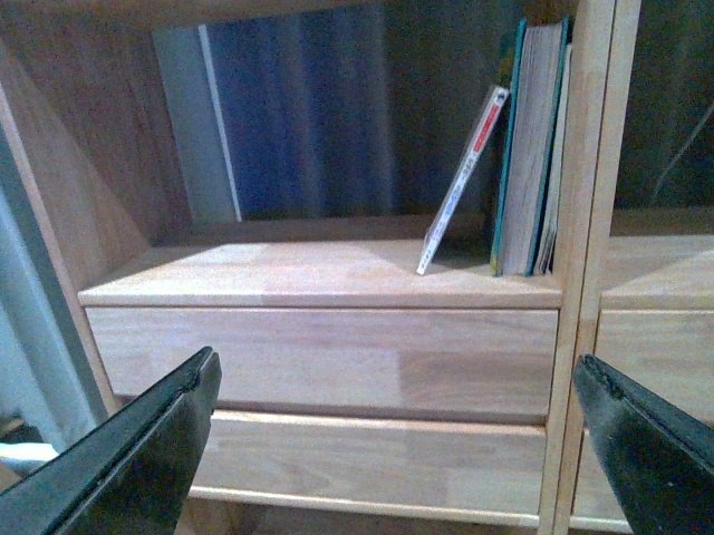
viewer distance to the spot at (x=84, y=288)	0.554 metres
range to the spot at (x=587, y=313)	0.433 metres
the spot at (x=235, y=340) z distance from camera	0.519 metres
line length the spot at (x=235, y=340) to the spot at (x=138, y=299)	0.128 metres
